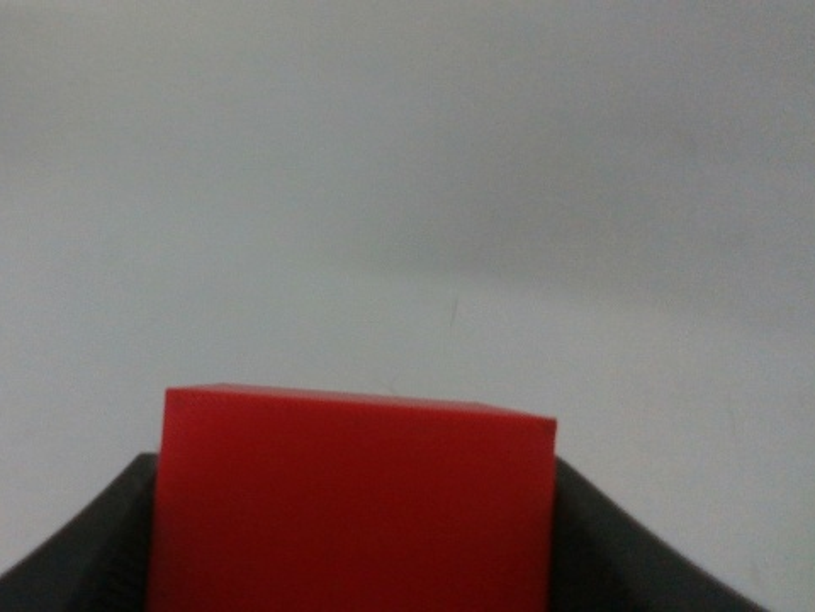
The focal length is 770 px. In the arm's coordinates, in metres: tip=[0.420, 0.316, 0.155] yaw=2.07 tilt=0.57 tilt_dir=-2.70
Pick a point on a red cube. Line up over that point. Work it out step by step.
Red cube: pixel (352, 493)
Where the gripper would land: (340, 509)
Offset right in the picture ≈ -0.001 m
Offset up in the picture ≈ 0.003 m
Picture right, in the arm's axes = (cos(yaw), sin(yaw)) = (cos(2.07), sin(2.07)) = (-0.479, 0.878)
Picture up, in the arm's axes = (-sin(yaw), cos(yaw)) = (-0.878, -0.479)
Move = offset right · picture right + offset up · picture up = -0.001 · (-0.479, 0.878) + 0.003 · (-0.878, -0.479) = (-0.002, -0.002) m
New position = tip + move = (0.420, 0.316) + (-0.002, -0.002) = (0.418, 0.314) m
Length of the move = √((-0.002)² + (-0.002)²) = 0.003 m
Lined up before moving (within 0.02 m)? 0.003 < 0.02, so yes
